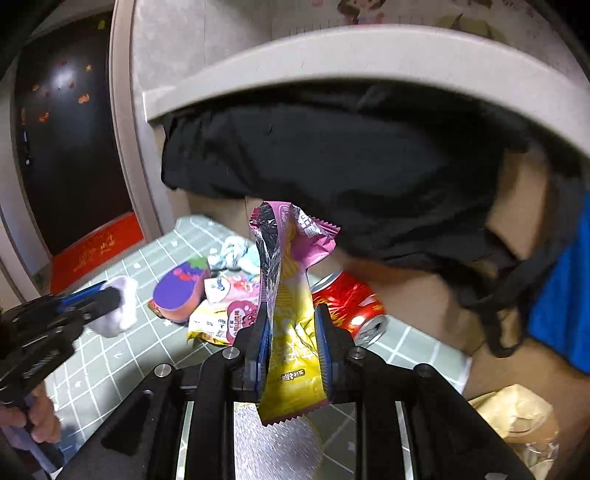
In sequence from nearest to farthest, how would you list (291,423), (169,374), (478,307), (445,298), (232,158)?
(169,374), (478,307), (291,423), (445,298), (232,158)

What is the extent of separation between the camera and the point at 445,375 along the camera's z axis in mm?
196

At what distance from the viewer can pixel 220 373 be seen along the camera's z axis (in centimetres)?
6.5

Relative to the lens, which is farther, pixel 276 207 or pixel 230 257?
pixel 230 257

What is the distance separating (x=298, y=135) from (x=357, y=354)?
0.23 meters

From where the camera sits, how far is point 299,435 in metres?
0.16

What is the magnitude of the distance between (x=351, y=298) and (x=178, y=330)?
0.780ft

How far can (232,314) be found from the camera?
229 mm

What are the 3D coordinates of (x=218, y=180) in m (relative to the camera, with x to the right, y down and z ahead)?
(-0.137, -0.129, 0.389)

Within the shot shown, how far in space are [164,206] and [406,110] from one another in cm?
82.6

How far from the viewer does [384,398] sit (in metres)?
0.05

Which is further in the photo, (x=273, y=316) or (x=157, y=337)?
(x=157, y=337)

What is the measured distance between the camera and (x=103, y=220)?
1.54 meters

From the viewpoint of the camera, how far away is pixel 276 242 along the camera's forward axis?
11.3cm

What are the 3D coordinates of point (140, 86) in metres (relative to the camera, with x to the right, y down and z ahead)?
(-0.499, -0.532, 0.465)

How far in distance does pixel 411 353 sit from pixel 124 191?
7.545 ft

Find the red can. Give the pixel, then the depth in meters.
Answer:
[350,306], 0.250 meters

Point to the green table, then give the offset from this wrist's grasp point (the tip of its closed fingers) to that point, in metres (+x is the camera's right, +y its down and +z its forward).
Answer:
(122, 354), offset (-0.247, 0.113, 0.102)

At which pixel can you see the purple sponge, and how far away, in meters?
[181, 291], 0.278 meters

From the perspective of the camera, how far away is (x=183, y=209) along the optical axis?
2.182ft
